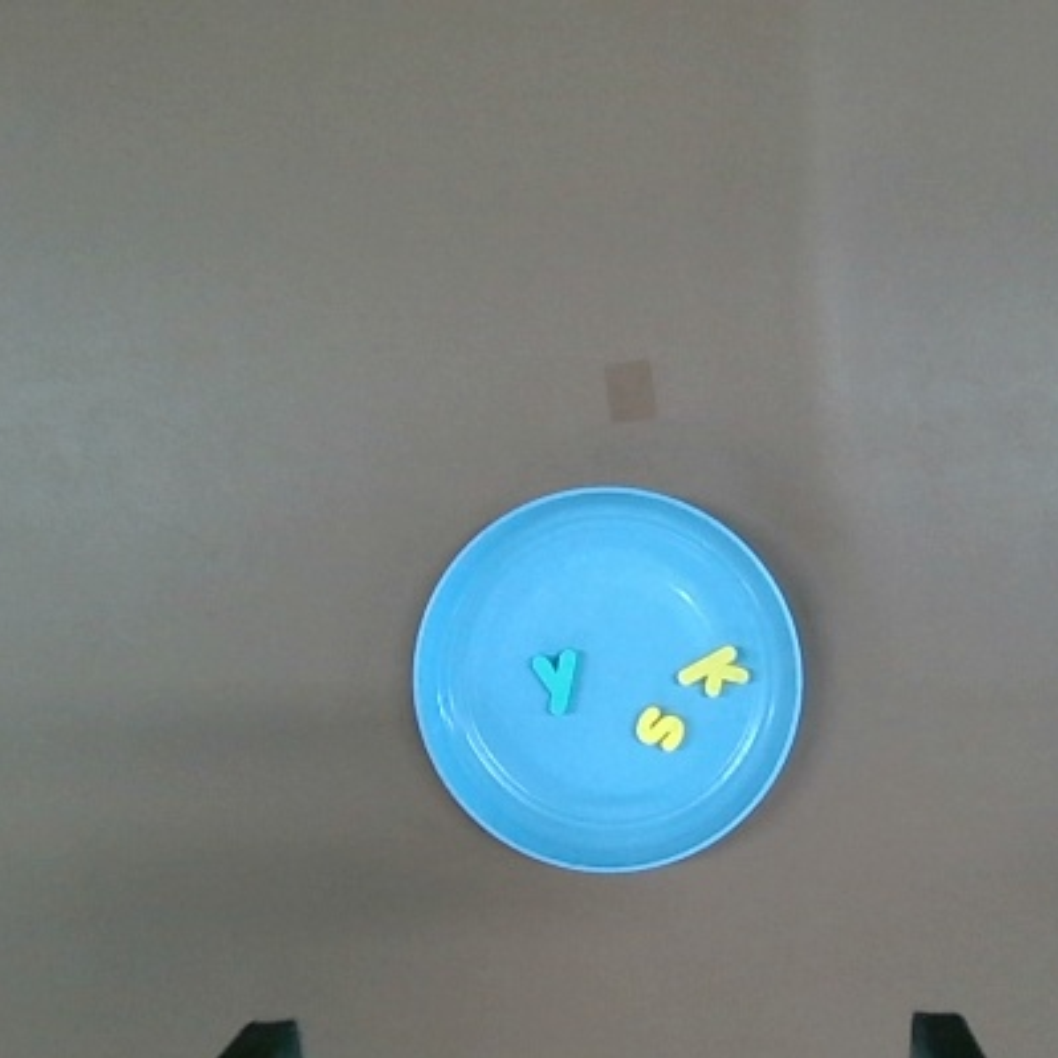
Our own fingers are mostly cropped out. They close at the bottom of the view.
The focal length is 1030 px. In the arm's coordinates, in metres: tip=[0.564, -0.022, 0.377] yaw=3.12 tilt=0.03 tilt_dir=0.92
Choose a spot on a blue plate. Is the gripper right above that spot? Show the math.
Blue plate: at (600, 730)
Going straight down, the gripper lands at: (670, 686)
Gap right in the image ~ -0.038 m
Gap up in the image ~ -0.023 m
Image right, in the arm's axes = (cos(yaw), sin(yaw)) = (cos(3.12), sin(3.12)) = (-1.000, 0.022)
Image up, in the arm's axes = (-sin(yaw), cos(yaw)) = (-0.022, -1.000)
Move = gap right * image right + gap up * image up = -0.038 * (-1.000, 0.022) + (-0.023) * (-0.022, -1.000) = (0.039, 0.022) m
Target = tip + move = (0.564, -0.022) + (0.039, 0.022) = (0.603, 0.000) m
Length of the move = sqrt(0.039**2 + 0.022**2) = 0.045 m
Lined up (within 0.02 m)? 0.045 >= 0.02, so no
